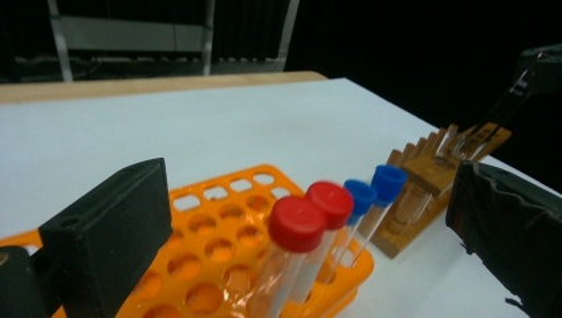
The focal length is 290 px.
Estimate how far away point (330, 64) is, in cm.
139.7
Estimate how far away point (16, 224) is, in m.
0.206
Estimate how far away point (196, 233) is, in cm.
18.6
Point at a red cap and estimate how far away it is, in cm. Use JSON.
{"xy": [297, 220], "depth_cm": 10.1}
